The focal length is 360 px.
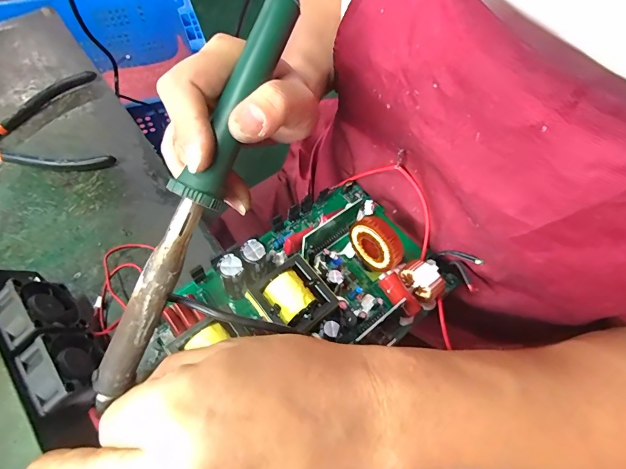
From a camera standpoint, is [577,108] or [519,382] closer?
[577,108]

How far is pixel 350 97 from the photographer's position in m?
0.284

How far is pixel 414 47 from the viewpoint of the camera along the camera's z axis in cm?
19.5

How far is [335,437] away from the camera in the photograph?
15.0 cm

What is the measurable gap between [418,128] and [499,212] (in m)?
0.067

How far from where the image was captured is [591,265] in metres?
0.195

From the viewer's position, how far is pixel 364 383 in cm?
16.2

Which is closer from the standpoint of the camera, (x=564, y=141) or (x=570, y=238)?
(x=564, y=141)

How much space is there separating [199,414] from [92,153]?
0.958 ft

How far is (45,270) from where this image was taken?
0.265 meters

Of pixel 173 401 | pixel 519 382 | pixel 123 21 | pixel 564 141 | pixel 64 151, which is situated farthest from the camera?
pixel 123 21

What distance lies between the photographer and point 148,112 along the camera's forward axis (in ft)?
2.076

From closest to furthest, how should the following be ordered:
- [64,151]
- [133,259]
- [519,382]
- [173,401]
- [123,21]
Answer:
1. [173,401]
2. [519,382]
3. [133,259]
4. [64,151]
5. [123,21]

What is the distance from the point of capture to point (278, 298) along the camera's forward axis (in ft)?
0.780

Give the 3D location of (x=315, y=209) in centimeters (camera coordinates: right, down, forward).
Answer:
(0.1, -2.3, 31.3)

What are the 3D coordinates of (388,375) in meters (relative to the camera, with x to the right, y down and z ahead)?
(0.034, 0.064, 0.166)

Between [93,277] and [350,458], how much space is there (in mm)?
228

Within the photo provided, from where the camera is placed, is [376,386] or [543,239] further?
[543,239]

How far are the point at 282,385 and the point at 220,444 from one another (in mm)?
33

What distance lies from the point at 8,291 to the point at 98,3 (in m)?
0.872

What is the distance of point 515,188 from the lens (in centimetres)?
19.0

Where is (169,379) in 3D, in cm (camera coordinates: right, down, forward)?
(-6.0, 6.0, 14.5)

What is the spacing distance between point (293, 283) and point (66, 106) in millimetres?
312
